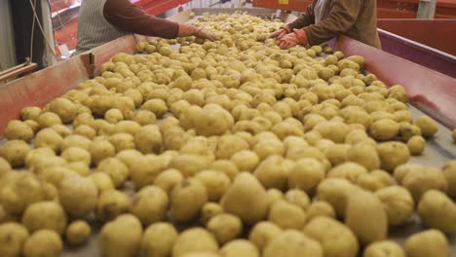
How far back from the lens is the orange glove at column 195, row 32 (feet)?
8.4 ft
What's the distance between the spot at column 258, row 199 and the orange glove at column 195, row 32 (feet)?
4.8 ft
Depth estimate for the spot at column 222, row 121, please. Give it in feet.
4.9 ft
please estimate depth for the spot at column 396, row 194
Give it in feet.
4.1 ft
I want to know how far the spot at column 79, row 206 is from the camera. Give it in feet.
4.1 ft
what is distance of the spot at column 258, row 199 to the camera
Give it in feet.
4.0 ft
